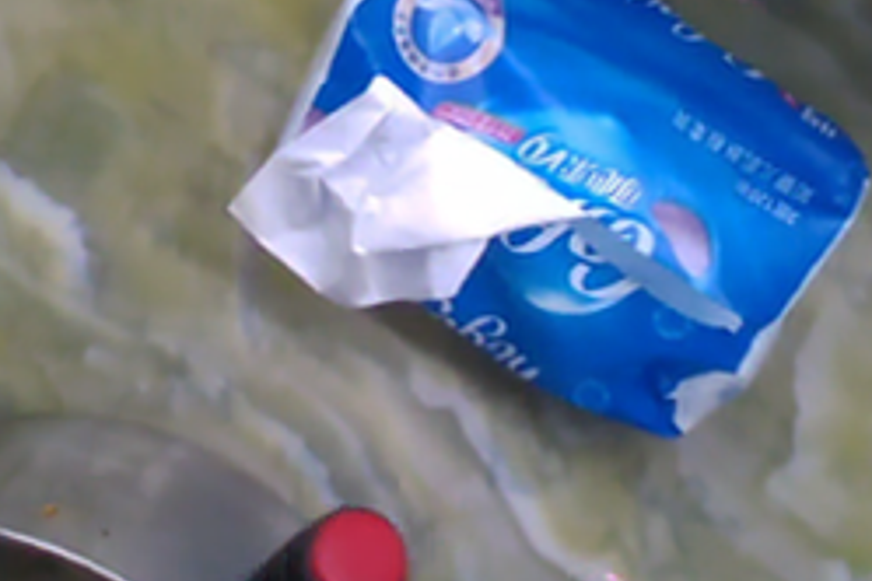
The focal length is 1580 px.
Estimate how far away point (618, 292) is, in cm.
42.1
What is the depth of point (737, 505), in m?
0.49
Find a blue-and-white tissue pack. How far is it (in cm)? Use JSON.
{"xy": [548, 173], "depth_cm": 41.4}
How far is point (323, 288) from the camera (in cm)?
44.3
